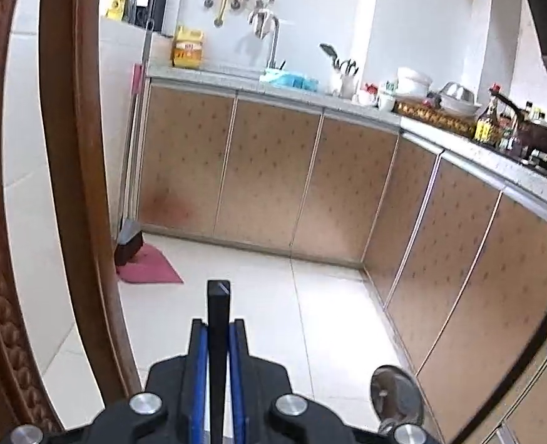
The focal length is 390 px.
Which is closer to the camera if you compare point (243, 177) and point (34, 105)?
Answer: point (34, 105)
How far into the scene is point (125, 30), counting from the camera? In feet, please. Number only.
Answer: 3.4
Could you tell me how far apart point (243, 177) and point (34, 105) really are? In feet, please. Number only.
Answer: 3.6
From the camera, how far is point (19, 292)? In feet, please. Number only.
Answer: 2.3
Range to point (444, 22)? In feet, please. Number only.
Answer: 5.3
